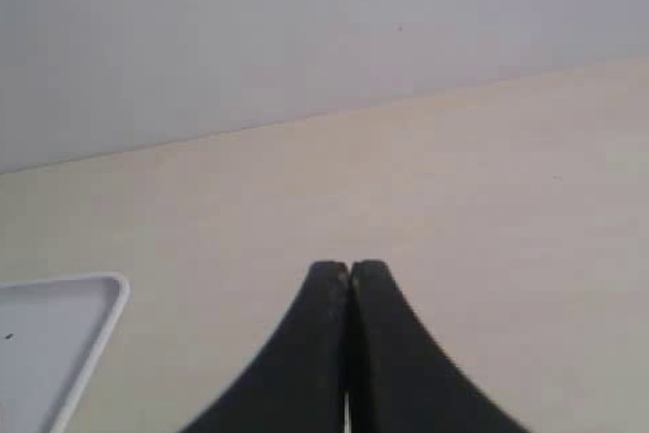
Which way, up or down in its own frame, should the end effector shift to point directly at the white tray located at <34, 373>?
You'd move down.
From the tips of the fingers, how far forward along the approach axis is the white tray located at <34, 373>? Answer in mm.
249 millimetres forward.
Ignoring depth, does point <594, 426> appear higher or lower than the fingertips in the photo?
Point <594, 426> is lower in the photo.
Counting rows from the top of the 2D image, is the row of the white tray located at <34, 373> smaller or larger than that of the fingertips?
The row number is larger for the white tray located at <34, 373>.
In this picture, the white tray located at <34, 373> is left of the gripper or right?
Confirmed: left.
